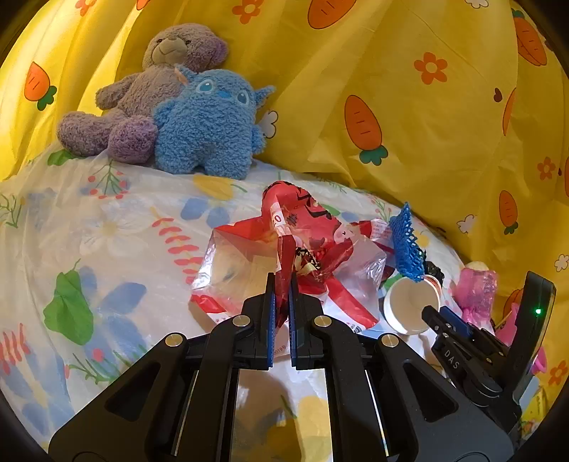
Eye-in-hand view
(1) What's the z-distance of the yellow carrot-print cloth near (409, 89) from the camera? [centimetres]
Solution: 33.5 cm
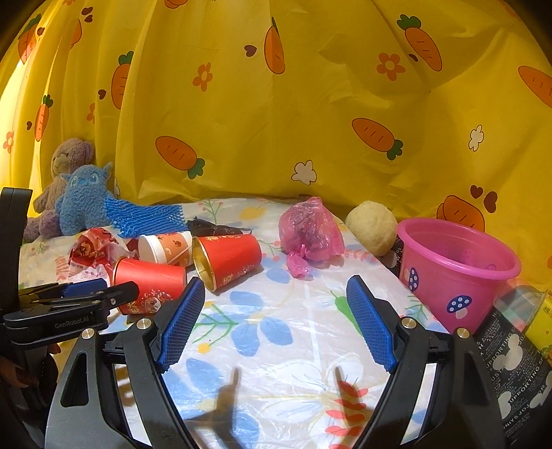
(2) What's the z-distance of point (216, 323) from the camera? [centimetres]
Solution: 21.5 cm
